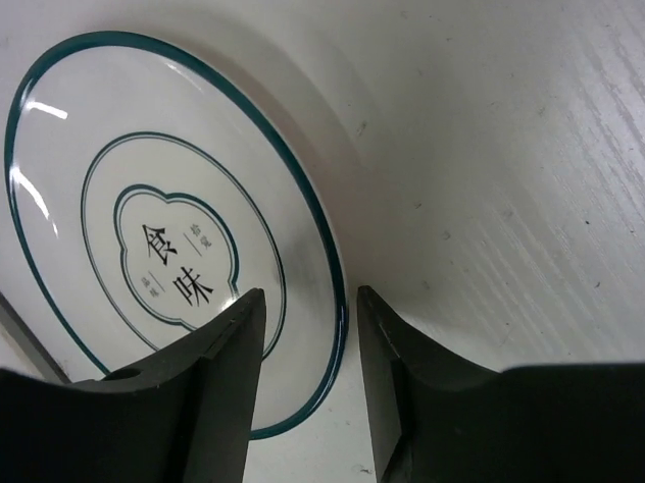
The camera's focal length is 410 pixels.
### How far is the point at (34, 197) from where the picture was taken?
0.207m

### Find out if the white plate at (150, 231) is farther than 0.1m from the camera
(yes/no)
yes

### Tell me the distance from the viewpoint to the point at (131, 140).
0.163m

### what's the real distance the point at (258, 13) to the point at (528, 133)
0.087m

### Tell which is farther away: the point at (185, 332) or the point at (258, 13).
the point at (185, 332)

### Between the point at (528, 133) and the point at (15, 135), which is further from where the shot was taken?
the point at (15, 135)

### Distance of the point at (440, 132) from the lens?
0.115m

